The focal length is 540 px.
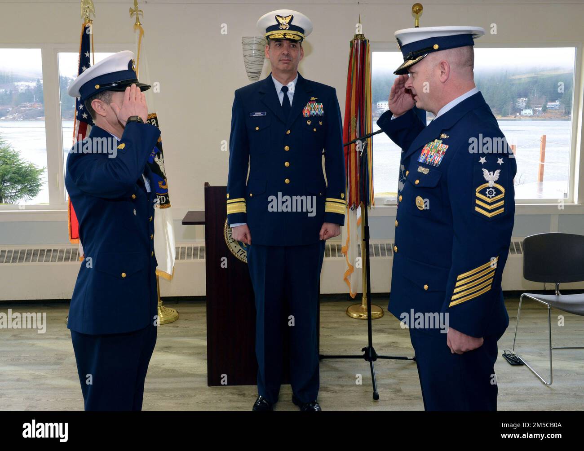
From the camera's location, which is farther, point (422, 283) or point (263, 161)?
point (263, 161)

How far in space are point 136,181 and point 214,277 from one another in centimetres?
144

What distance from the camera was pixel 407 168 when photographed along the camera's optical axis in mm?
1943

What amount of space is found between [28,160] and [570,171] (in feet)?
16.6

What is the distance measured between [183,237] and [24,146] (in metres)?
1.65

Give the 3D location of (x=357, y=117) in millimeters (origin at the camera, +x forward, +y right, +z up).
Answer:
(4480, 544, 902)

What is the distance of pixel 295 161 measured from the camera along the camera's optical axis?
9.11ft

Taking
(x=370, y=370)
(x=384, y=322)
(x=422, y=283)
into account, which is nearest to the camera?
(x=422, y=283)

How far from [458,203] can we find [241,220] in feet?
4.63

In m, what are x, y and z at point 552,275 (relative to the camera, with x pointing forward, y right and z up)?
(3.57, 1.73, -0.33)

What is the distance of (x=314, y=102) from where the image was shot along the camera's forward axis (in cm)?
283

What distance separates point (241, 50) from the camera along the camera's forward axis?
481 centimetres

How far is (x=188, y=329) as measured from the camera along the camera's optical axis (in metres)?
4.37

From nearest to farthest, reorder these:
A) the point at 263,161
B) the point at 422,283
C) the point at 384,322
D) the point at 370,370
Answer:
the point at 422,283, the point at 263,161, the point at 370,370, the point at 384,322

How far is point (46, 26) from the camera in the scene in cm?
467

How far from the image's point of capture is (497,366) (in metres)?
3.60

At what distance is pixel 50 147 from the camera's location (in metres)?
4.84

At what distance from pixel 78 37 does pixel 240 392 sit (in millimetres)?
3389

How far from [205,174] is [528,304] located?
319 centimetres

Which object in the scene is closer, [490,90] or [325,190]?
[325,190]

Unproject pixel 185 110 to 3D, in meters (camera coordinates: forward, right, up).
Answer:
(4.84, -0.96, 1.03)

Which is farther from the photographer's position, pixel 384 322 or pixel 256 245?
pixel 384 322

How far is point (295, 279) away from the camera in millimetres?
2830
